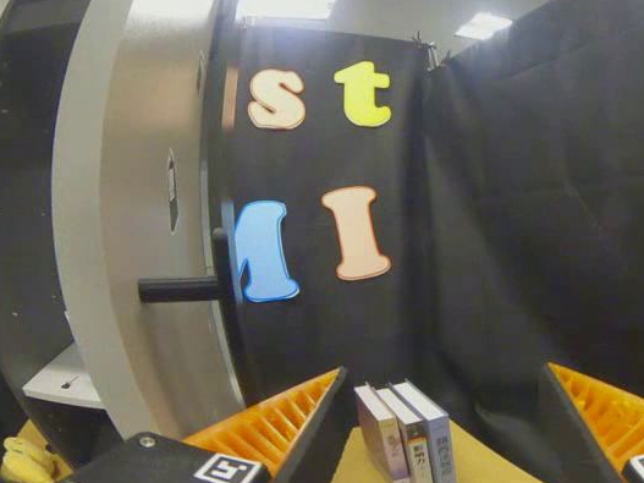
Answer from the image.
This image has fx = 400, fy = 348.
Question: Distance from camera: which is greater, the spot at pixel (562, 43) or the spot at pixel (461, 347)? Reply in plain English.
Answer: The spot at pixel (461, 347), I'd say.

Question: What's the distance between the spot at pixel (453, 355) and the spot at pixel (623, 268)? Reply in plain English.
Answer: Estimated: 587 millimetres.

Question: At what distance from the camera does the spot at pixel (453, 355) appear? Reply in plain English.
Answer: The depth is 1054 millimetres.

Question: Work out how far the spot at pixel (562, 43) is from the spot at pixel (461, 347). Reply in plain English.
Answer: It's about 942 millimetres.

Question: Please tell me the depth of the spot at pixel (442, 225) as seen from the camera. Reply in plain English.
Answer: The depth is 1077 millimetres.

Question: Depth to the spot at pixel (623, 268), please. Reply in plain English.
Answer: The spot at pixel (623, 268) sits about 594 millimetres away.

